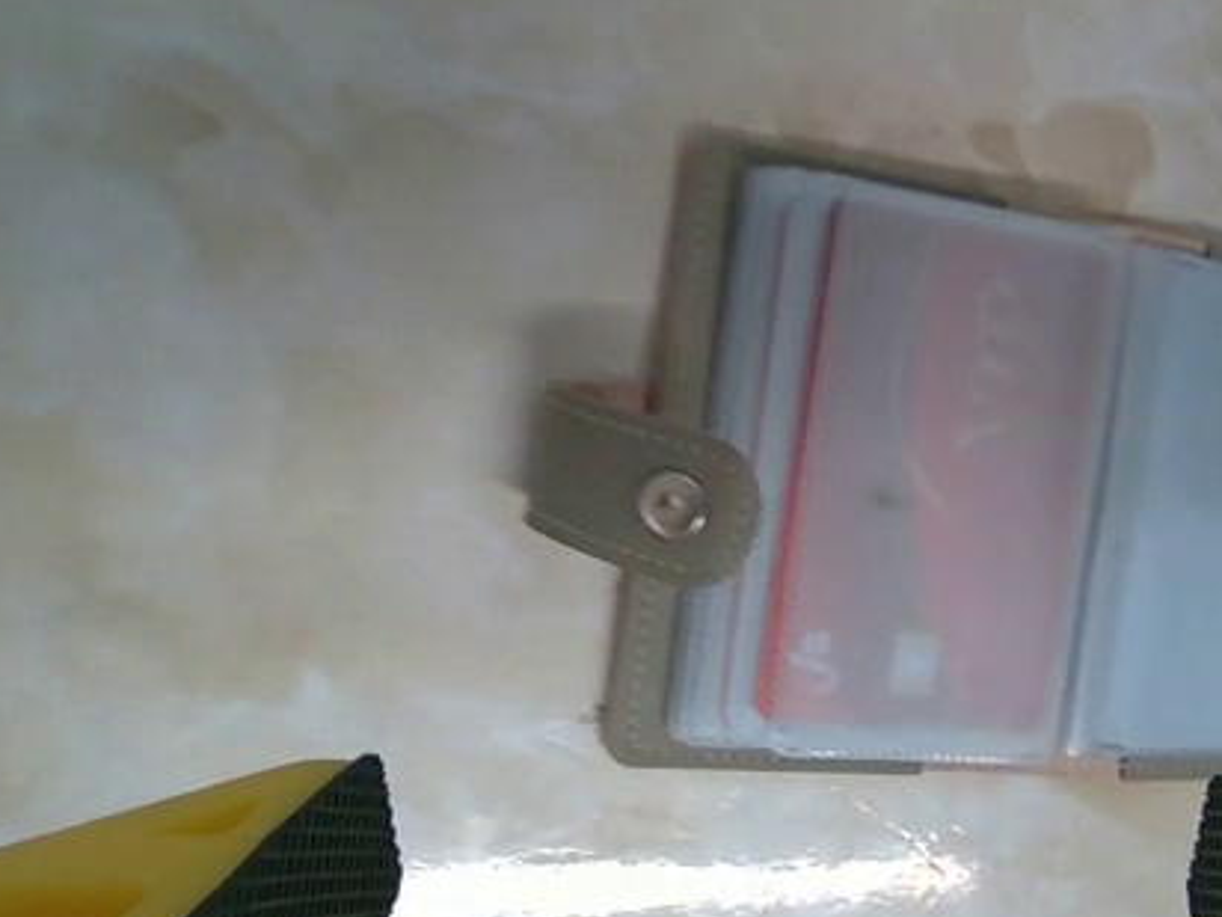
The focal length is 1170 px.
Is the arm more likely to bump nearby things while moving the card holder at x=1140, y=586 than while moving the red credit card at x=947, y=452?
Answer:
yes
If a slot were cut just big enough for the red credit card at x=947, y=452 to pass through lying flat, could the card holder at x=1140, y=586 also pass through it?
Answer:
no
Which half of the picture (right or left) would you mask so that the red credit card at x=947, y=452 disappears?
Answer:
right
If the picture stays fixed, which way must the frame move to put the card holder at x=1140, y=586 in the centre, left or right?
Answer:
right
